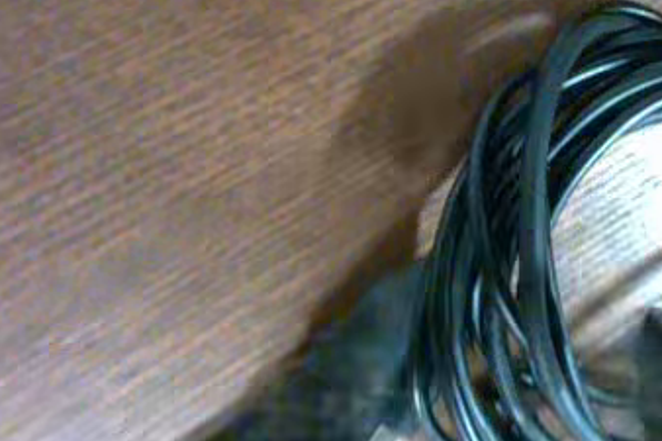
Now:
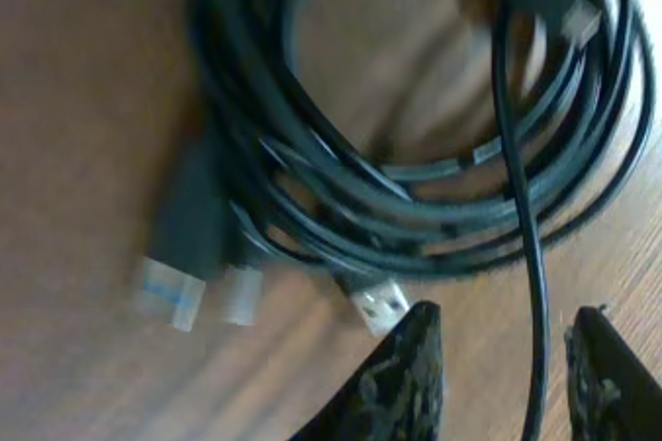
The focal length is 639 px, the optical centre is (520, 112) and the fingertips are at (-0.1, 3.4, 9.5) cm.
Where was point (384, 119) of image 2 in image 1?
[575, 318]
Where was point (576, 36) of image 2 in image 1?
out of view
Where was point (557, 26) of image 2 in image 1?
out of view
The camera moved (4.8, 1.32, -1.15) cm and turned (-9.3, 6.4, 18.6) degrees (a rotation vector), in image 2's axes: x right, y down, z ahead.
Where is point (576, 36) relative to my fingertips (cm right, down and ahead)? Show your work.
Match in image 1: out of view, so can't triangulate
Estimated depth ≈ 16.1 cm
Right of the camera = (x - centre x) × depth / focal length = (576 - 520) × 16.1 / 639 = 1.4 cm
Down from the camera = (y - centre y) × depth / focal length = (36 - 112) × 16.1 / 639 = -1.9 cm
From the fingertips = (right, down, depth) - fingertips = (1.4, -1.9, 16.1) - (-0.1, 3.4, 9.5) = (1.5, -5.3, 6.6) cm
Between the fingers? no
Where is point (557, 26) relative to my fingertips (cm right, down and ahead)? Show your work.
Match in image 1: out of view, so can't triangulate
Estimated depth ≈ 15.7 cm
Right of the camera = (x - centre x) × depth / focal length = (557 - 520) × 15.7 / 639 = 0.9 cm
Down from the camera = (y - centre y) × depth / focal length = (26 - 112) × 15.7 / 639 = -2.1 cm
From the fingertips = (right, down, depth) - fingertips = (0.9, -2.1, 15.7) - (-0.1, 3.4, 9.5) = (1.0, -5.5, 6.2) cm
Between the fingers? no
